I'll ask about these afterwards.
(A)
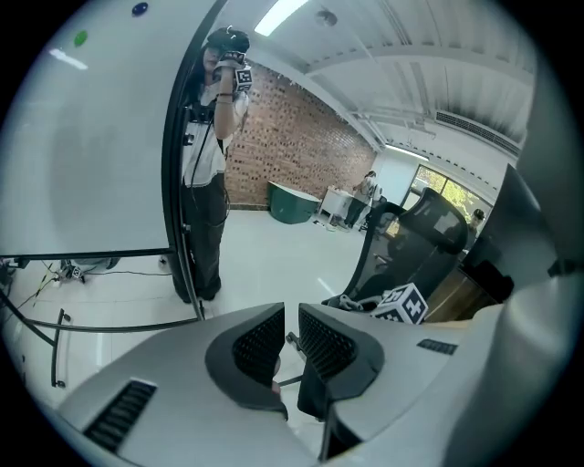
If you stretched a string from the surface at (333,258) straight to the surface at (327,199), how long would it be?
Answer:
6.3 feet
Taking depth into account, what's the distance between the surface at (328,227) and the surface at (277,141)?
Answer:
6.6 feet
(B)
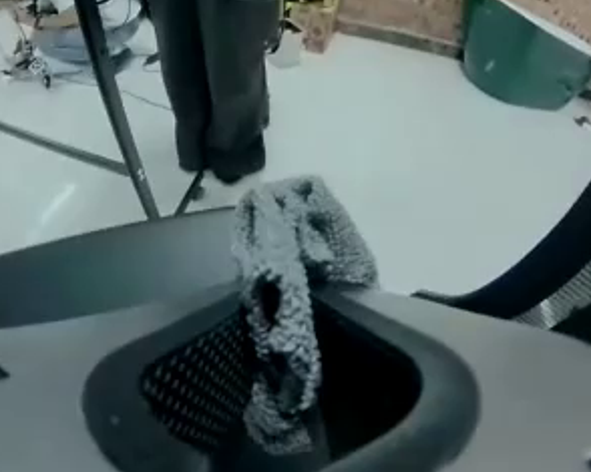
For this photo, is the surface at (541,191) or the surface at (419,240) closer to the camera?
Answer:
the surface at (419,240)
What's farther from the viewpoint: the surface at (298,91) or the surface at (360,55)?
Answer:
the surface at (360,55)
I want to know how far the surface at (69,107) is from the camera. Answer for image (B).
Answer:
3.8 feet
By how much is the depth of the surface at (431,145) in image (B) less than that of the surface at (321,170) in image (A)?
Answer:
5.4 feet
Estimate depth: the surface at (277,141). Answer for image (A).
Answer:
7.0 feet
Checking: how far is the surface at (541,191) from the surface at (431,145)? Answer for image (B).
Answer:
2.0 feet
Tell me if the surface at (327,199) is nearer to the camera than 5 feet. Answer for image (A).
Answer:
no
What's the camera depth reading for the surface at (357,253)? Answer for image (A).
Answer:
8.1 feet
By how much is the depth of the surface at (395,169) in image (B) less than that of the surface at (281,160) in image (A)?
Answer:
3.7 feet
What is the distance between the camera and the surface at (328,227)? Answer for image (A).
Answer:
10.0 feet
